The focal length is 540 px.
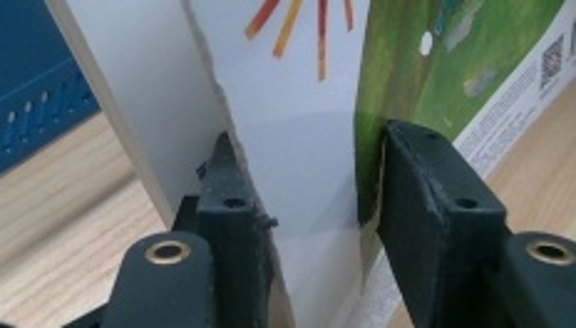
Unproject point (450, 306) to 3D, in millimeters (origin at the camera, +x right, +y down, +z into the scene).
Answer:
(22, 19, 74)

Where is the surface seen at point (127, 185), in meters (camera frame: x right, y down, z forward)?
(-0.054, 0.007, 0.181)

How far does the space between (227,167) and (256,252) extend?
1.6 centimetres

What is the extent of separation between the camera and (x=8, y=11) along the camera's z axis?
0.161m

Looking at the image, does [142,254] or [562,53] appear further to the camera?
[562,53]

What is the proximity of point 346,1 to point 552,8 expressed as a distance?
104mm

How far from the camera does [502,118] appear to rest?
164 mm

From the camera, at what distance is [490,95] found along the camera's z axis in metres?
0.150

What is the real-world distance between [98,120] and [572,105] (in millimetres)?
175

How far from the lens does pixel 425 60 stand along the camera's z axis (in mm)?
116

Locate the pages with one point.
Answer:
(294, 212)

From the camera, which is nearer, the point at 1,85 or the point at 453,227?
the point at 453,227

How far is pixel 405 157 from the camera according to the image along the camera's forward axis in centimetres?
8.5

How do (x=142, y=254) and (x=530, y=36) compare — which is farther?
(x=530, y=36)

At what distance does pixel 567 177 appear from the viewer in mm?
172

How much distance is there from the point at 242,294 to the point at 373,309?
0.060m

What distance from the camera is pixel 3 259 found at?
0.163 meters

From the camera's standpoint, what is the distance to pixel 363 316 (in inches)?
5.03
